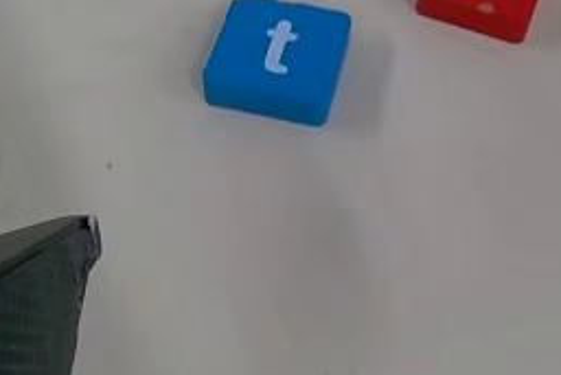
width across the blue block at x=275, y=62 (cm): 3.2
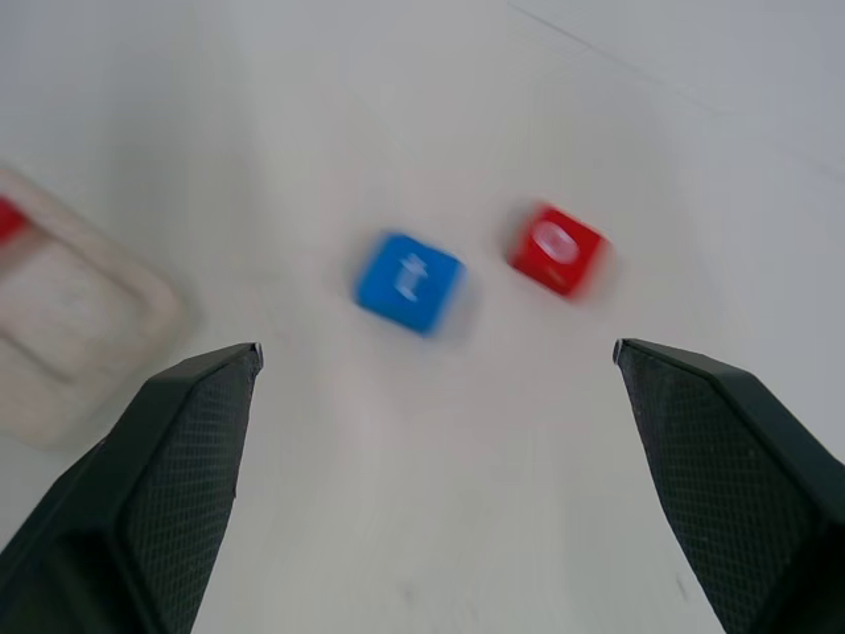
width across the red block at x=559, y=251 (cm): 3.2
